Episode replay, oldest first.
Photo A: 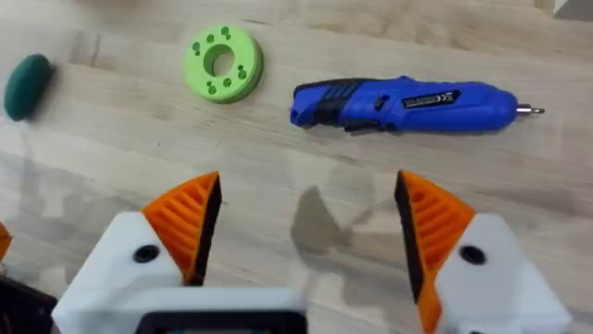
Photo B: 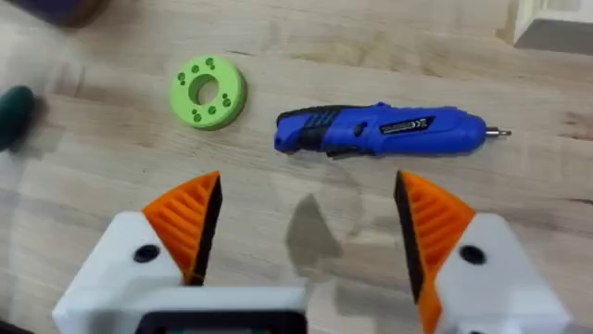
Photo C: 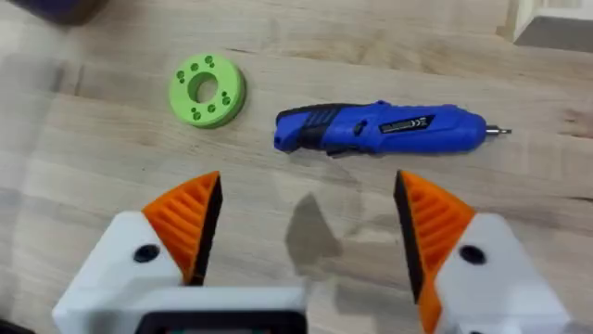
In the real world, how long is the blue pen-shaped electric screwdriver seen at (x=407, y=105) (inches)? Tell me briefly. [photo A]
Probably 8.5 in.
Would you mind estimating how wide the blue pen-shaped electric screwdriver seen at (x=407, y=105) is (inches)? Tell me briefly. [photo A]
I'd say 1.8 in.
